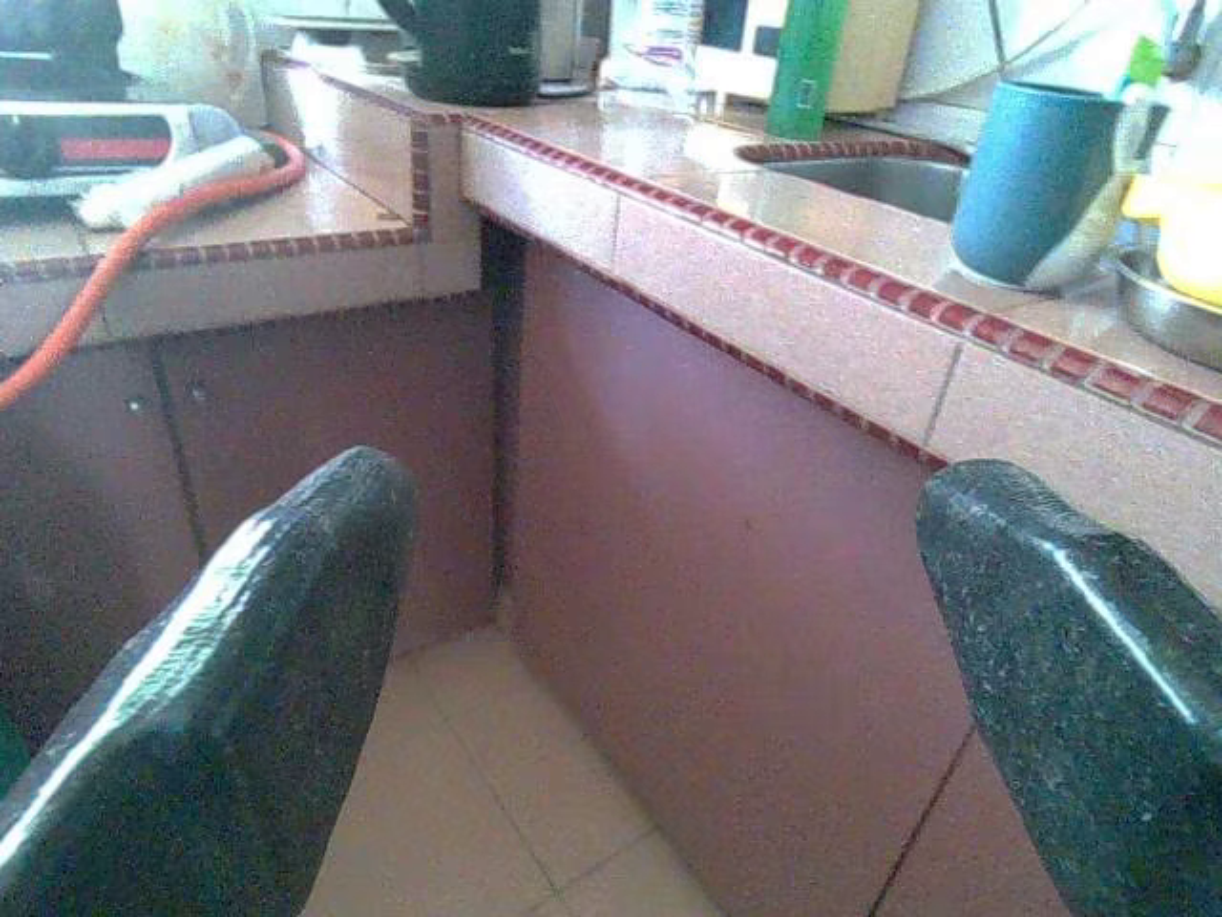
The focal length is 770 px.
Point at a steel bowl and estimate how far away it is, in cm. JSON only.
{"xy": [1180, 323], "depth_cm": 32.3}
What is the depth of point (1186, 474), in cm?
29.3
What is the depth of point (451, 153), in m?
0.741
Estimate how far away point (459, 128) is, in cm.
73.2
